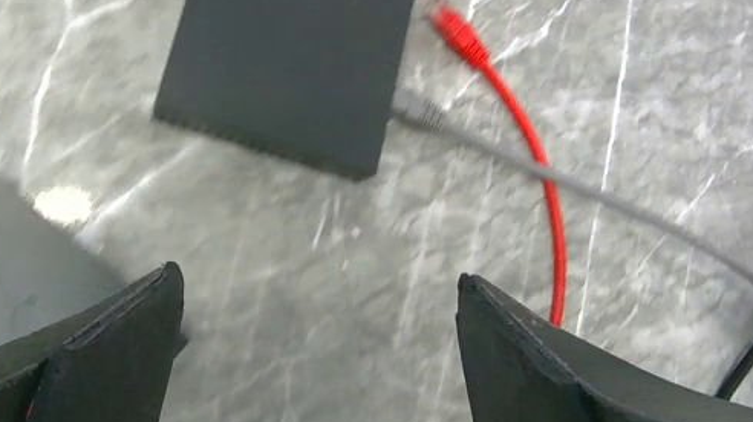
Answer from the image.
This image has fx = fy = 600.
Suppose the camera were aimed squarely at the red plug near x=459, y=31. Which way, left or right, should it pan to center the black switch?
Left
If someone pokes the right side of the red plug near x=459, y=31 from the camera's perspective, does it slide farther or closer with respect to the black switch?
Closer
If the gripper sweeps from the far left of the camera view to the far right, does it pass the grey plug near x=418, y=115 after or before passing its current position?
After
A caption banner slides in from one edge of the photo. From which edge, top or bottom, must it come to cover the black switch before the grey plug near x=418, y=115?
Top
